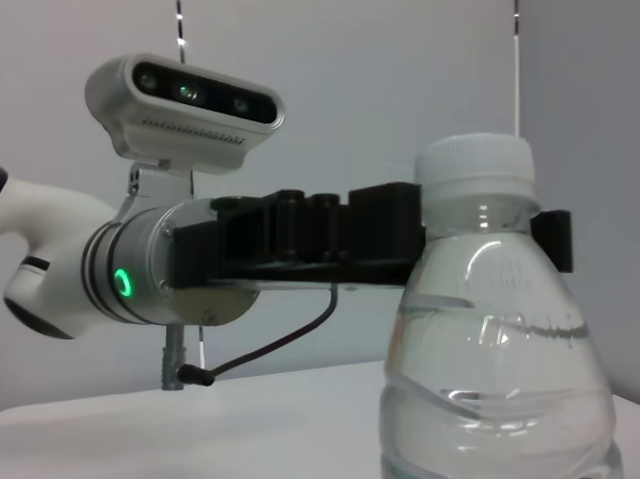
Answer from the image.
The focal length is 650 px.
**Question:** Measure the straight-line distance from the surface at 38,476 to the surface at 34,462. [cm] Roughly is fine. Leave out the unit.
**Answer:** 3

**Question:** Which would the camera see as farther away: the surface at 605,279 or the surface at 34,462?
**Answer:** surface at 605,279

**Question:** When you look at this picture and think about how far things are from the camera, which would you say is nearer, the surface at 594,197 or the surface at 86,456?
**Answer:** surface at 86,456

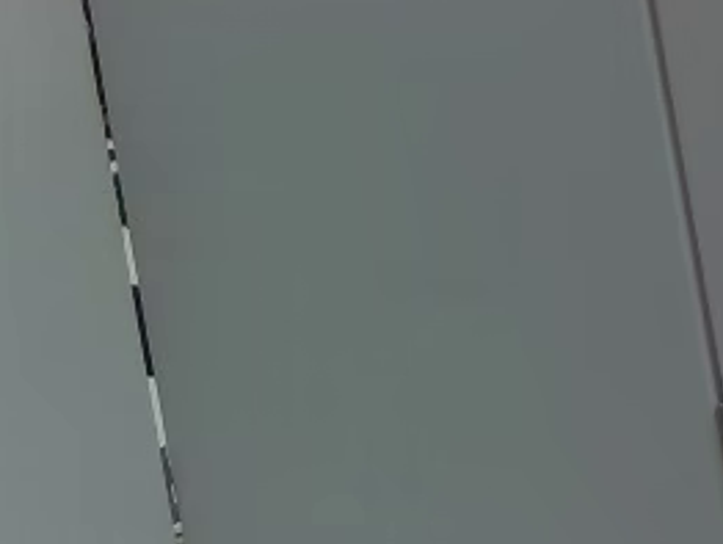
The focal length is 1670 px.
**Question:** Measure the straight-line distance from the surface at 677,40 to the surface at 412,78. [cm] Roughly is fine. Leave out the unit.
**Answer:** 14

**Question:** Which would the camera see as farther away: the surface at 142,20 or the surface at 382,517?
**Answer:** surface at 142,20

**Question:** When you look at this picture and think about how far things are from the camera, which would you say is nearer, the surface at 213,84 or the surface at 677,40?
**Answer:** surface at 677,40

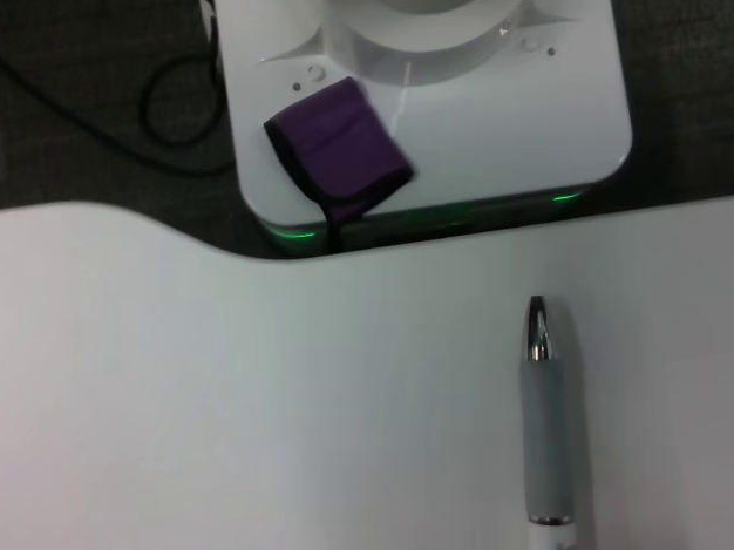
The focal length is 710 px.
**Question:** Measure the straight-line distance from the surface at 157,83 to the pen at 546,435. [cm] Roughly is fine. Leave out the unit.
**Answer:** 93

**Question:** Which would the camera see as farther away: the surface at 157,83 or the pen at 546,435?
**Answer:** surface at 157,83

